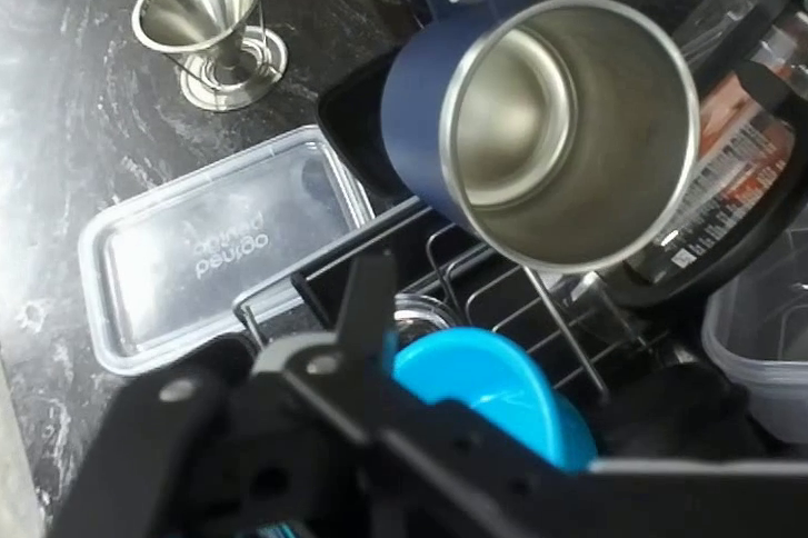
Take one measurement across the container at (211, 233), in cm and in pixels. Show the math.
Physical size ≈ 22.2 cm
Edges: (87, 308), (360, 187)
Apparent size = √((360 − 87)² + (308 − 187)²) = 299 px
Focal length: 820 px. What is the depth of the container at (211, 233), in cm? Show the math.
Depth = focal length × physical size / apparent size = 820 × 22.2 / 299 = 60.9 cm
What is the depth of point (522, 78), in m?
0.30
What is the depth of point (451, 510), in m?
0.09
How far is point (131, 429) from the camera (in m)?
0.10
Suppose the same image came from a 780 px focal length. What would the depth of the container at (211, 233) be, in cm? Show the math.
Depth = focal length × physical size / apparent size = 780 × 22.2 / 299 = 57.9 cm
